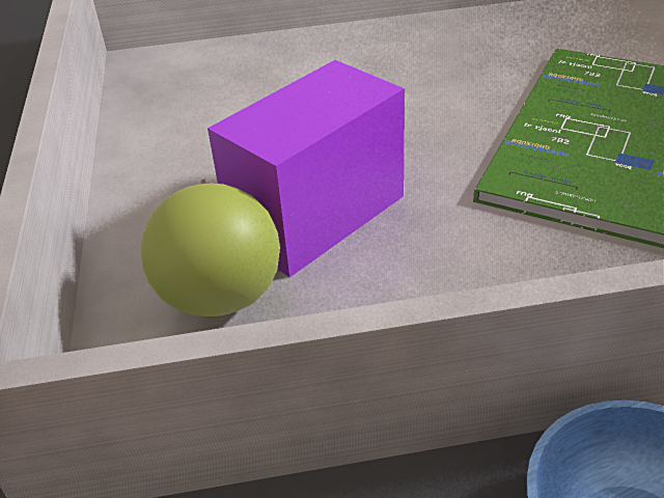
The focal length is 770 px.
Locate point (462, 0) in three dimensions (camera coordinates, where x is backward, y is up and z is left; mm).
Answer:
(-606, 195, -102)

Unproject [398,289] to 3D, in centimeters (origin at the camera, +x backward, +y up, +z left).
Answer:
(-37.6, -2.0, -3.2)

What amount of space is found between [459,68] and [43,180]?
0.987 ft

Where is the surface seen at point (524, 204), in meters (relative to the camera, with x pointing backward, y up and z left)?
(-0.413, 0.023, -0.103)

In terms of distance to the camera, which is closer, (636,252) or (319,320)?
(319,320)

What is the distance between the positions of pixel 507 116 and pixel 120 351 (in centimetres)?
31.5

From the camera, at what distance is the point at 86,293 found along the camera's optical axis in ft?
1.266

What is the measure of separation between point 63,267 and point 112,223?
6.3 centimetres

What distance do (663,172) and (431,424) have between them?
0.708ft

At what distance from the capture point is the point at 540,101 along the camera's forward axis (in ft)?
1.582

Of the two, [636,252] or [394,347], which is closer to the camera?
[394,347]

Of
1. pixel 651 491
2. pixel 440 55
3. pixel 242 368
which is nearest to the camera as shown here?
pixel 242 368

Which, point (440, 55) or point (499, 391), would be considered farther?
point (440, 55)

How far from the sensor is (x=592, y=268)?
38.0 centimetres

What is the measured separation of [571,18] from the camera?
1.925ft

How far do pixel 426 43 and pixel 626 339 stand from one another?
341 millimetres

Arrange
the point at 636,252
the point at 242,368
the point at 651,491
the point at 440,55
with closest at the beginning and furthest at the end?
the point at 242,368, the point at 651,491, the point at 636,252, the point at 440,55

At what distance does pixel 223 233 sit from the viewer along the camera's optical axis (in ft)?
1.075

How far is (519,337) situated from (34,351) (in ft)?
0.612

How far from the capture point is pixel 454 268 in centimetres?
38.5

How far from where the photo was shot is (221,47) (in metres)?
0.581

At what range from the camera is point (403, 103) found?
1.284 ft

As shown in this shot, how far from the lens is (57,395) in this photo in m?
0.255
